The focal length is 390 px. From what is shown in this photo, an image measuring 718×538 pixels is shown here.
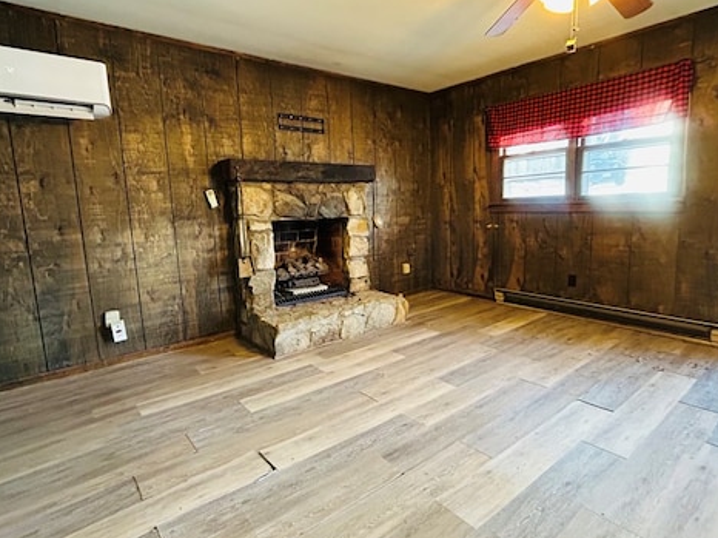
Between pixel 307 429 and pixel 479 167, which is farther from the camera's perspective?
pixel 479 167

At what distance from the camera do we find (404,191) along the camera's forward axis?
459 cm

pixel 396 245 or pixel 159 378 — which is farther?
pixel 396 245

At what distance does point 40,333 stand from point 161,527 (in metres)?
1.92

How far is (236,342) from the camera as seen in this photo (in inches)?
129

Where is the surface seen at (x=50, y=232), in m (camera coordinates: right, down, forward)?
(-2.10, -0.25, 2.56)

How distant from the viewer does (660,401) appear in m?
2.22

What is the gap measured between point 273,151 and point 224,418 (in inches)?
92.0

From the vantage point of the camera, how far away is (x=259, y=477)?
166cm

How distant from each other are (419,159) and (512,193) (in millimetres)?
1162

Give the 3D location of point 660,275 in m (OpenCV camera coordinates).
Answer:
(2.42, 0.05, 3.26)

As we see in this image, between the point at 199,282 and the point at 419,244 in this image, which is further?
the point at 419,244

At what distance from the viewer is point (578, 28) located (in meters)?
3.06

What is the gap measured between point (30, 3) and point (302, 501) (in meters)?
3.25

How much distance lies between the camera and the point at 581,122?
3469mm

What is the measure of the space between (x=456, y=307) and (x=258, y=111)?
2732 mm

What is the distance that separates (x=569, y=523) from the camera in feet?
4.68

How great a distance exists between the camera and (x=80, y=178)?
2.64 meters

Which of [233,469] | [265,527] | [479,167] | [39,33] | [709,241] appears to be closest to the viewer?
[265,527]

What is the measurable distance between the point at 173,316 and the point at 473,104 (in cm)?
371

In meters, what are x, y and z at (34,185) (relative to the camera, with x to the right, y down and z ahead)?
(-2.15, -0.55, 2.49)

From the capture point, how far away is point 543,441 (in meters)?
1.88

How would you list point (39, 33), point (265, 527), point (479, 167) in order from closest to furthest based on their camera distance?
point (265, 527) → point (39, 33) → point (479, 167)
